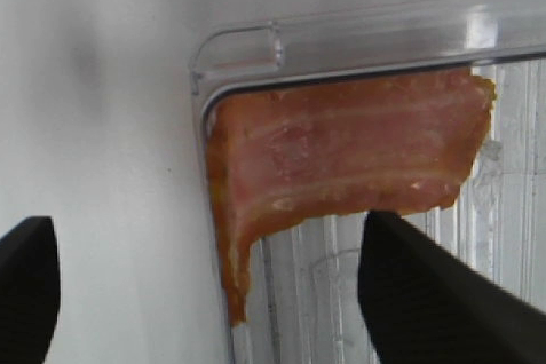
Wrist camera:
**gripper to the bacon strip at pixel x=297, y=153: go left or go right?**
right

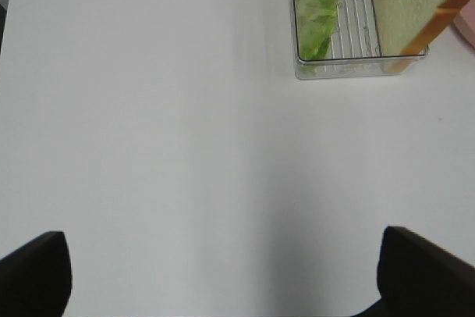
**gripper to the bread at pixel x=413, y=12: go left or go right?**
right

